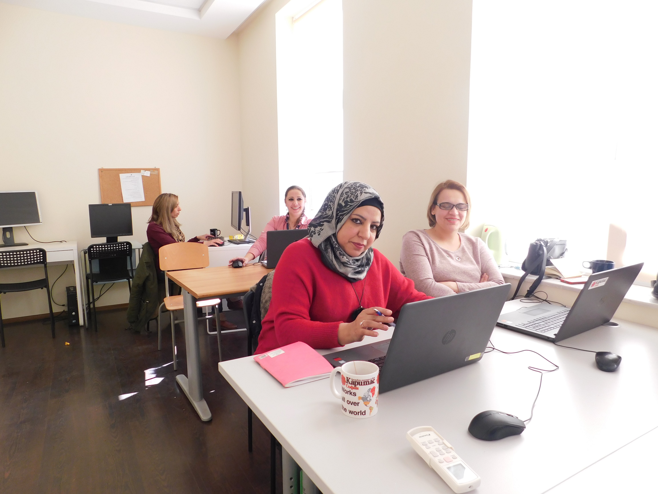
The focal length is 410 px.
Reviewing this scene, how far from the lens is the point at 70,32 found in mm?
4258

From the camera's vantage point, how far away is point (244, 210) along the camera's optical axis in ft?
14.5

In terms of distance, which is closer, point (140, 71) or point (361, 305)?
point (361, 305)

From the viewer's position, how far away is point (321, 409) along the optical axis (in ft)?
3.13

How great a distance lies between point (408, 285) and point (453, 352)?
22.6 inches

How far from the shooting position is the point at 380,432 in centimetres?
87

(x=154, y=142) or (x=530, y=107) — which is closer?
(x=530, y=107)

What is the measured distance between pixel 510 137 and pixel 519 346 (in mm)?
1487

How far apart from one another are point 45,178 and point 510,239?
4.44m

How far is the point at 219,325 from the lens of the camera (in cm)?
313

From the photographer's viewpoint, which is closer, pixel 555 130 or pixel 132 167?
pixel 555 130

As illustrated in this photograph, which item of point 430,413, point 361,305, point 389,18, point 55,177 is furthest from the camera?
point 55,177

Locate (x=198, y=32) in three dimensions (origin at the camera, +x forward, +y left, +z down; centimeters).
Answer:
(477, 152, -249)

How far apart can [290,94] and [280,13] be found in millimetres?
739

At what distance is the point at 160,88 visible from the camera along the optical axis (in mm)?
4730

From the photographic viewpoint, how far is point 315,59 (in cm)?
403

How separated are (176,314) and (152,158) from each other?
6.07ft

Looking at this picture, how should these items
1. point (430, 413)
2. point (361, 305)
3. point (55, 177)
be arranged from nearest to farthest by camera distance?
point (430, 413) → point (361, 305) → point (55, 177)

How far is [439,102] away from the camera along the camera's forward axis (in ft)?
7.99

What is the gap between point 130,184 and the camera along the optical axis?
467cm

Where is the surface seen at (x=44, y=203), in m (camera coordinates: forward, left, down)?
(4.26, 2.94, -0.45)

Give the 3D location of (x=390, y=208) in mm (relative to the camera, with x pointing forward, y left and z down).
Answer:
(2891, -429, -267)

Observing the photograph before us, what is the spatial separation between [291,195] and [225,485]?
7.25 ft
